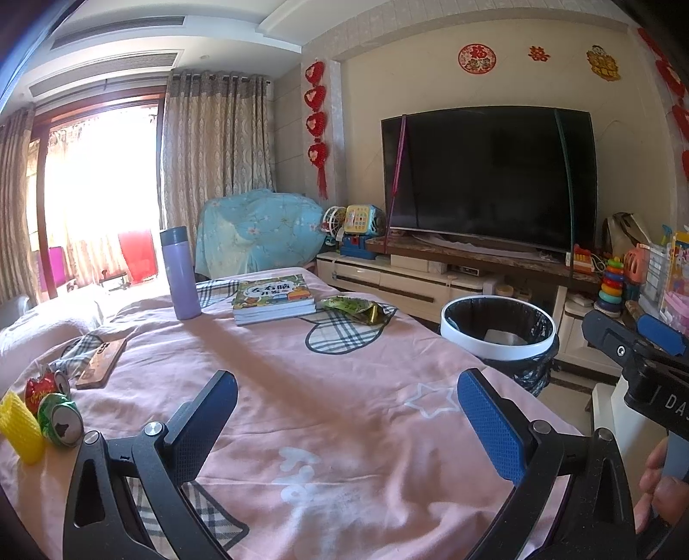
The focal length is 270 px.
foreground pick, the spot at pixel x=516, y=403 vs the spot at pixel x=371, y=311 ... The spot at pixel x=516, y=403.
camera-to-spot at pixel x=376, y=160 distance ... 1.58 meters.
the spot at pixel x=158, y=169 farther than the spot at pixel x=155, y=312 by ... 1.12 meters.
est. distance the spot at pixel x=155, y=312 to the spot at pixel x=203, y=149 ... 1.98 meters.
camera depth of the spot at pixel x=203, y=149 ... 1.79 meters.
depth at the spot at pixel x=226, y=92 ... 1.71 meters.
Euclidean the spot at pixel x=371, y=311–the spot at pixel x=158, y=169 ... 2.27 meters.
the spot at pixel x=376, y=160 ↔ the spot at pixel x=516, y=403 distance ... 1.68 meters.
